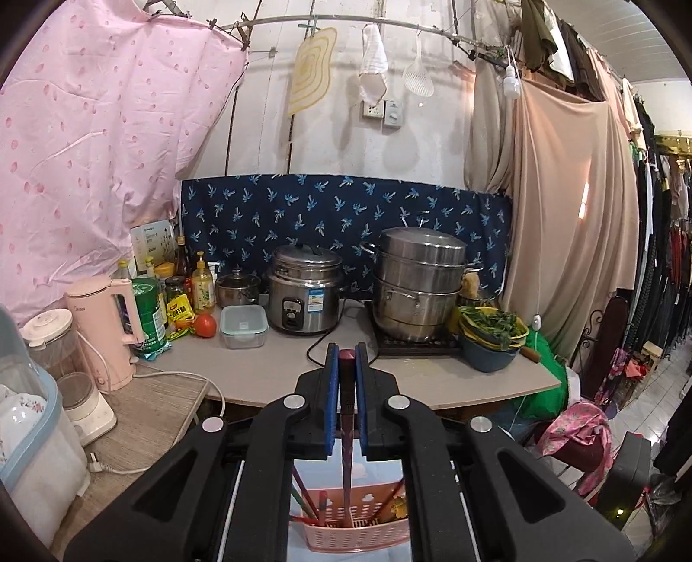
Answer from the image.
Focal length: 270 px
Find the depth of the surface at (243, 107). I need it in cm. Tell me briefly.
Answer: The distance between the lens and the surface at (243, 107) is 94.1 centimetres.
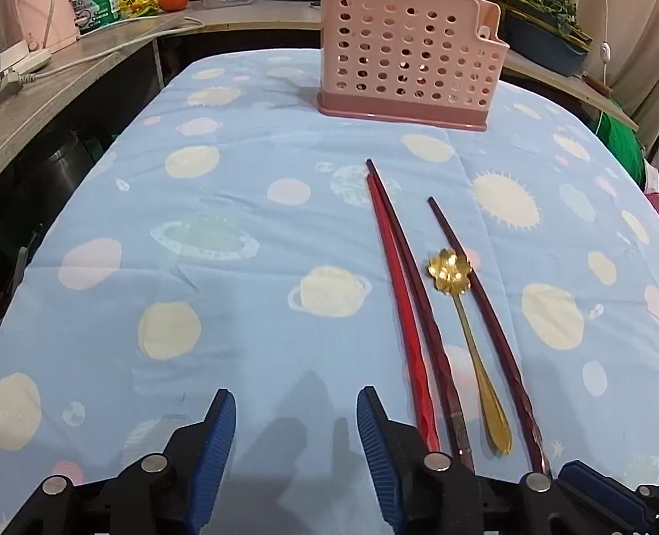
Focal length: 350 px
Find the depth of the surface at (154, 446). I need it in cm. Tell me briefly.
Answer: The distance between the lens and the surface at (154, 446) is 12.8 centimetres.
